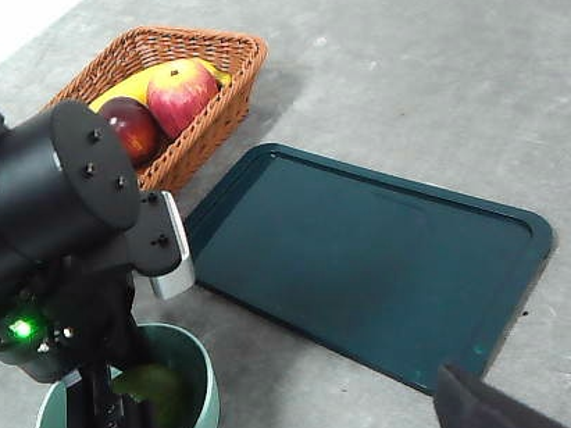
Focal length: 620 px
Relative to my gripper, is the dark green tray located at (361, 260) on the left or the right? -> Right for the dark green tray located at (361, 260).
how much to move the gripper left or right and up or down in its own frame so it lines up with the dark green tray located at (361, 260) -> Move the gripper 120 mm to the right and 119 mm down.
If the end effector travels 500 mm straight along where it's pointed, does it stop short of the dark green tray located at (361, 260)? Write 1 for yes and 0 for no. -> 0
